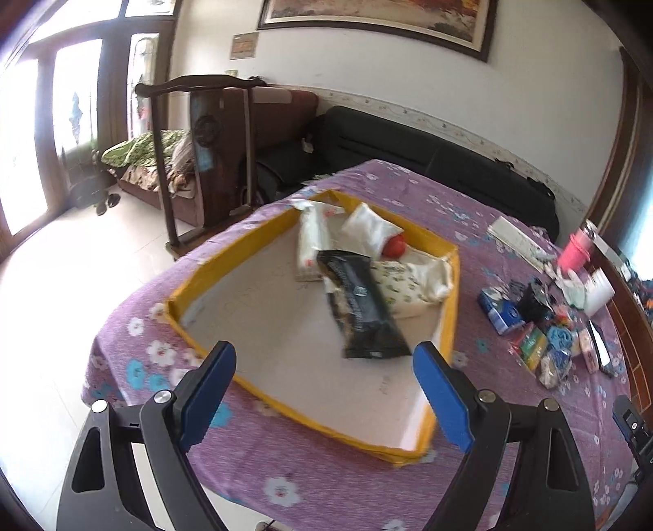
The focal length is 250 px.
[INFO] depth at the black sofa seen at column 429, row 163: 139.8 cm.
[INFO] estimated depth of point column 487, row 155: 135.9 cm.
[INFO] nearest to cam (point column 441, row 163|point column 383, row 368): Point column 383, row 368.
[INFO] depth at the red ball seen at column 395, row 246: 33.7 cm.
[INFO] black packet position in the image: column 361, row 309
